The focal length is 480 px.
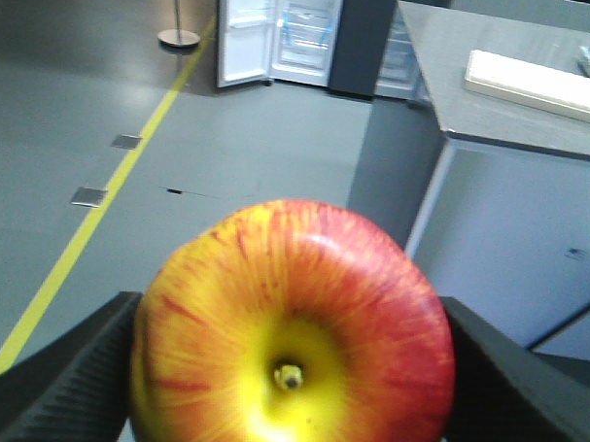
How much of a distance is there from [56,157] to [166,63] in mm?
1155

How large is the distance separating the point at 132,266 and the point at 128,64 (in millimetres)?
1717

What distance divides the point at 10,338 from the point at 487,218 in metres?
1.366

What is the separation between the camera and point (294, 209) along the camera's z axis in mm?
104

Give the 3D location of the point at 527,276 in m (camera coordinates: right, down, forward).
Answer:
(0.644, 0.154, 1.353)

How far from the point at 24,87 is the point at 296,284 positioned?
2.937m

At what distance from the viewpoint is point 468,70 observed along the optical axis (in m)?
0.982

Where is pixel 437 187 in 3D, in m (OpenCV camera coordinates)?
(0.273, -0.063, 0.920)

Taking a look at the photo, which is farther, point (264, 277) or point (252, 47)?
point (252, 47)

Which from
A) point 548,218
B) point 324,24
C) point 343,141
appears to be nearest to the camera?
point 548,218

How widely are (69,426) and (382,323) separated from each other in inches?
2.33

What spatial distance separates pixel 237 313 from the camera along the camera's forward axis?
0.317 ft

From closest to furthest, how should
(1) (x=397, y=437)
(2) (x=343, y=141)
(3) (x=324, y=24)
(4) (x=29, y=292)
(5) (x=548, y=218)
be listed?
(1) (x=397, y=437), (5) (x=548, y=218), (4) (x=29, y=292), (2) (x=343, y=141), (3) (x=324, y=24)

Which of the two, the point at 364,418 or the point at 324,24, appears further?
the point at 324,24

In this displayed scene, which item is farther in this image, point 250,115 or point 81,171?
point 250,115

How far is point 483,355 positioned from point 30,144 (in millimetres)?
2447

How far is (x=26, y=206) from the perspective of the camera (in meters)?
1.862

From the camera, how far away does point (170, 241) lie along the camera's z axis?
5.956 feet

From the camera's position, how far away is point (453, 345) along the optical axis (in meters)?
0.104

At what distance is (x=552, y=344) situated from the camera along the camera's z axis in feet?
5.371

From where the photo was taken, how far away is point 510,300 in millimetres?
1449

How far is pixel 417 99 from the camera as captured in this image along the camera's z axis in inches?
40.44

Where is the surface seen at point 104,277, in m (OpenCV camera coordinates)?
(-0.651, 0.193, 1.645)
